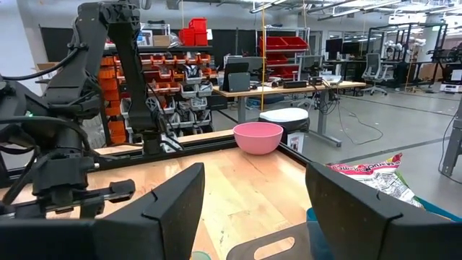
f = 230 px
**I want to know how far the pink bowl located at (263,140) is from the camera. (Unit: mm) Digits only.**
653

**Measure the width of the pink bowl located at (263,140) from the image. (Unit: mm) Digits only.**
131

